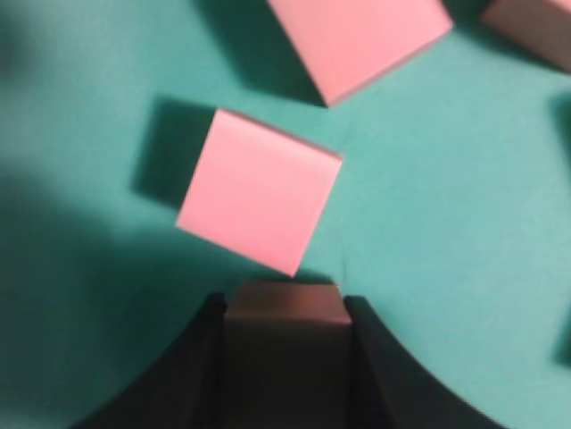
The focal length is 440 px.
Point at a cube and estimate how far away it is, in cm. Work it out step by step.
Pixel: (262, 182)
Edge pixels: (196, 167), (318, 217)
Size in the image = √((318 − 196)² + (217 − 167)²) = 132 px
True size ≈ 3.0 cm
Distance from the camera = focal length × true size / size in the image = 440 × 3.0 / 132 = 10.0 cm
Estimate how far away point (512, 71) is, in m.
0.119
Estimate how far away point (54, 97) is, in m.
0.134
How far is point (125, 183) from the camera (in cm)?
13.4
